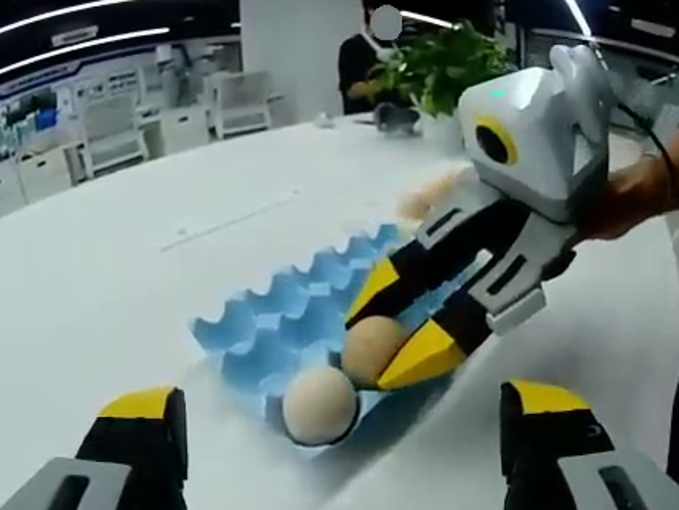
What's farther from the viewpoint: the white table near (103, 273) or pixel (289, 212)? Pixel (289, 212) is the farther one.
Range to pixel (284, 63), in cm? I'd say 300.4 cm.
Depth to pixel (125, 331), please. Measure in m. Depth: 0.269 m.
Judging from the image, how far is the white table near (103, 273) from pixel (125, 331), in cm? approx 13.6 cm
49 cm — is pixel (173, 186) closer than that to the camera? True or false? false
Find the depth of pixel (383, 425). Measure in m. I'd estimate 0.195 m.
